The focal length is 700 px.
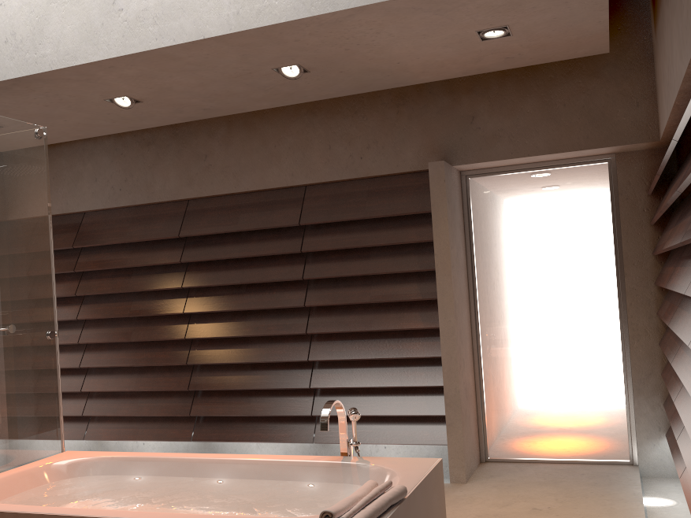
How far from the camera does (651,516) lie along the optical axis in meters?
3.65

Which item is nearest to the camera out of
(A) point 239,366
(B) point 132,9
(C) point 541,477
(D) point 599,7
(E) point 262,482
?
(E) point 262,482

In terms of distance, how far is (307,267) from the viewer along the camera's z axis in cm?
489

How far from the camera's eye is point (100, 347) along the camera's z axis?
5562 mm

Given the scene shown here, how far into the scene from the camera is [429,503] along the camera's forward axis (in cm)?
270

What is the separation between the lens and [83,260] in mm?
5580

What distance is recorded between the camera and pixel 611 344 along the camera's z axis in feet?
14.6

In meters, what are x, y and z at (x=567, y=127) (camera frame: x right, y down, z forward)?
(1.38, -0.82, 4.31)

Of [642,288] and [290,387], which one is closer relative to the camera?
[642,288]

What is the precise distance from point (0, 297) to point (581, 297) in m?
3.39

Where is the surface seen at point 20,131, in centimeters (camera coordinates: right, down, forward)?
(-163, -64, 357)

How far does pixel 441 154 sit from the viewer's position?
15.1ft

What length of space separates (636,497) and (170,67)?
3.45 m

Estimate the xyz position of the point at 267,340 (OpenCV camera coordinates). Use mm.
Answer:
(-560, 587, 5033)

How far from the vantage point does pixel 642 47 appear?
4156 millimetres

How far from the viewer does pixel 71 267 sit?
5.59 metres

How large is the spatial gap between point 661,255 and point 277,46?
8.75 ft

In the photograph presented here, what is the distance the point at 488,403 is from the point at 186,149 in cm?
288

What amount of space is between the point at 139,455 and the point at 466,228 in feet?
8.40

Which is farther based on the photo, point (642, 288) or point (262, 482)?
point (642, 288)

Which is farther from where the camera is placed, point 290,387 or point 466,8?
point 290,387

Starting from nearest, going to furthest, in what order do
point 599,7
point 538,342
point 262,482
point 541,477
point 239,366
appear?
point 262,482 → point 599,7 → point 541,477 → point 538,342 → point 239,366

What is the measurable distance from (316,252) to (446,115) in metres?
1.29
